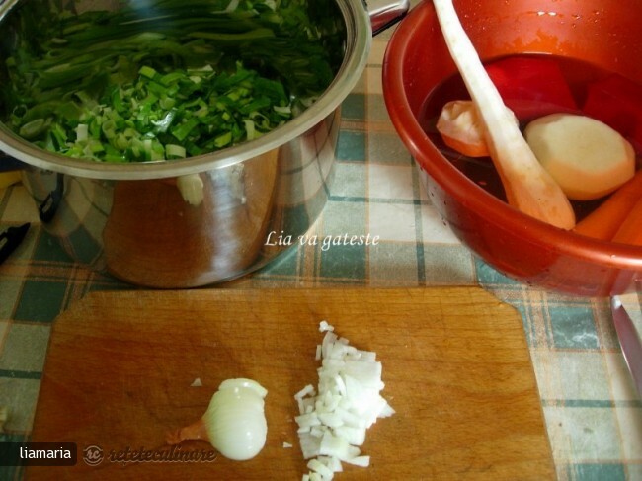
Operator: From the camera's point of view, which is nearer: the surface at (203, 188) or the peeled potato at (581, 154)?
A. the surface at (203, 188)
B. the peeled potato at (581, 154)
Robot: A.
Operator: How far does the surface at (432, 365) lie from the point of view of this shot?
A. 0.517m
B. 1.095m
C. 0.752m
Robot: A.
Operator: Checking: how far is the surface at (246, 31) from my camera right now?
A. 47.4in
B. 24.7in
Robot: B.
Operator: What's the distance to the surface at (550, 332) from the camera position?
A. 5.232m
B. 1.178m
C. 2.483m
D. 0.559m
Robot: D.
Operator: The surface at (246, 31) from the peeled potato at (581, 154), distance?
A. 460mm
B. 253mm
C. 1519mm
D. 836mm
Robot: B.
